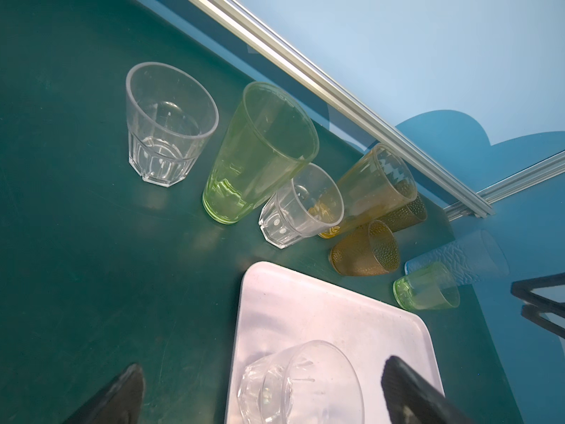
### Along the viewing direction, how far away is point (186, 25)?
398 mm

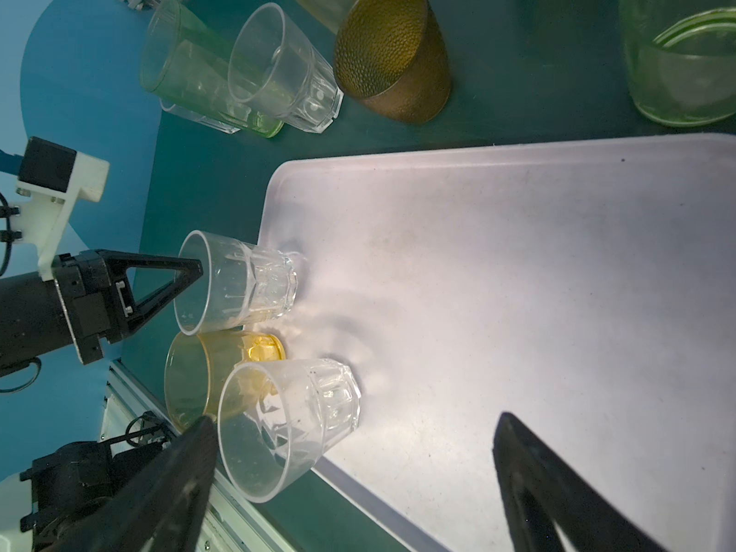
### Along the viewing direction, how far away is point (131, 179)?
583 mm

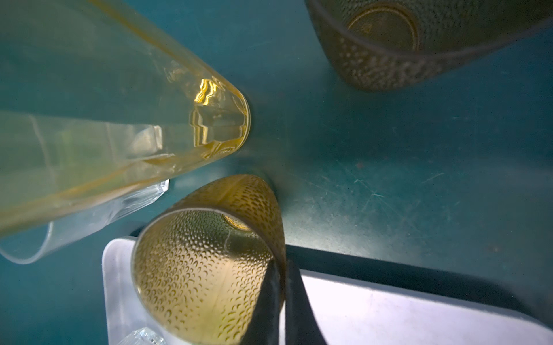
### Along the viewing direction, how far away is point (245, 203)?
96 mm

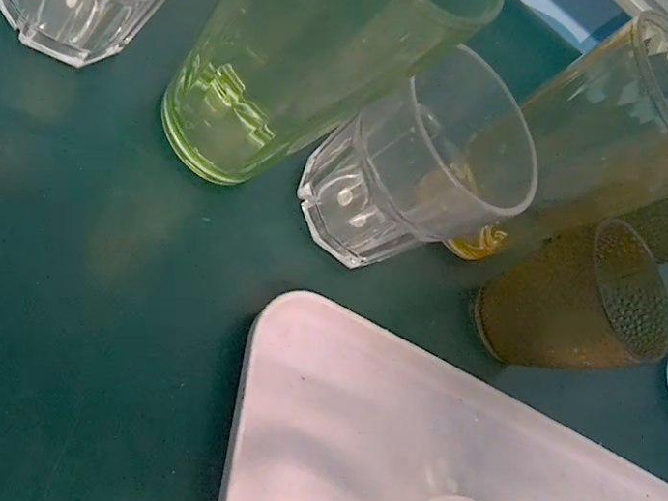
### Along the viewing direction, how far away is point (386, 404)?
329 mm

